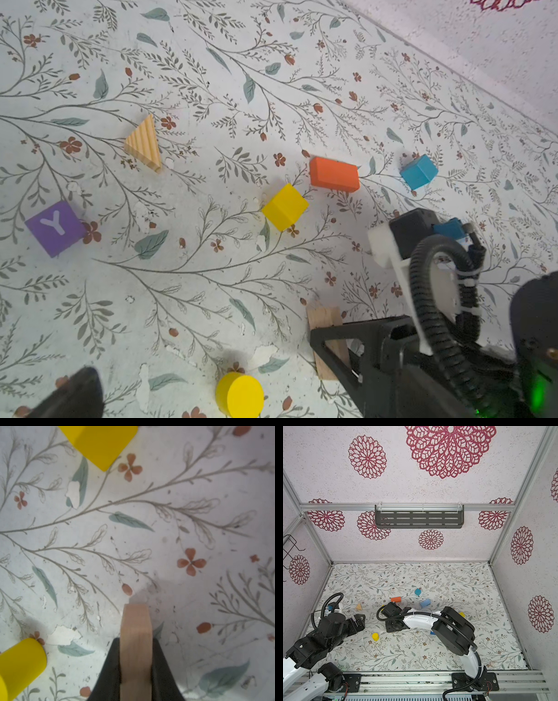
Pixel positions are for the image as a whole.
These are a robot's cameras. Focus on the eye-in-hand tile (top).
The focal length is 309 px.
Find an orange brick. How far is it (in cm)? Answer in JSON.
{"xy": [333, 175], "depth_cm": 36.4}
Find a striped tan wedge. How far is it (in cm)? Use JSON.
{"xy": [143, 143], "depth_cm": 28.4}
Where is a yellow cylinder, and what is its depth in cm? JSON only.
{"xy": [240, 397], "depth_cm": 23.2}
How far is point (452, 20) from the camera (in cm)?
56.4
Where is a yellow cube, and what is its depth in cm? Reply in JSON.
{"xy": [285, 207], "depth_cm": 30.4}
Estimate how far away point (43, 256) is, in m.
0.239
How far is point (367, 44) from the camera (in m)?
0.506
